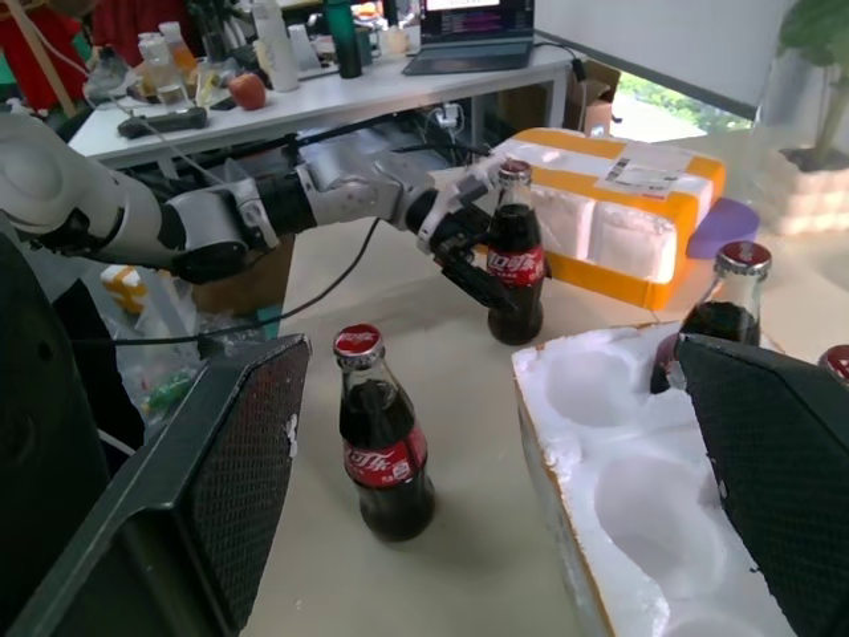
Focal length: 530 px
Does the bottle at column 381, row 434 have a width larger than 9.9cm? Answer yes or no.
no
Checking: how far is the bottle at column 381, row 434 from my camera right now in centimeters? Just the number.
31.0
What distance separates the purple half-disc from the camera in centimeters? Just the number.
53.2
